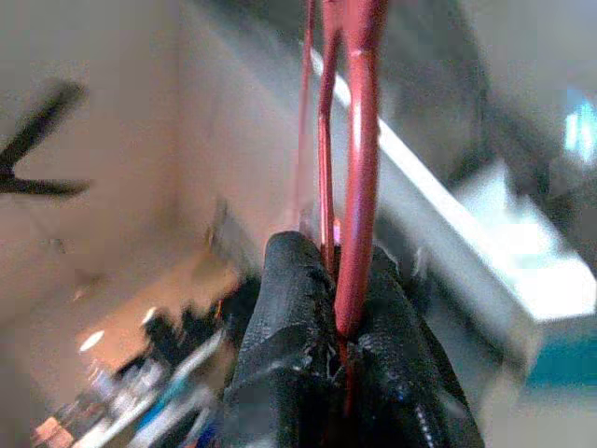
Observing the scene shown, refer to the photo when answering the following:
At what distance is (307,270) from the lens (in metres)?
0.074

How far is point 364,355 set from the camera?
59 millimetres
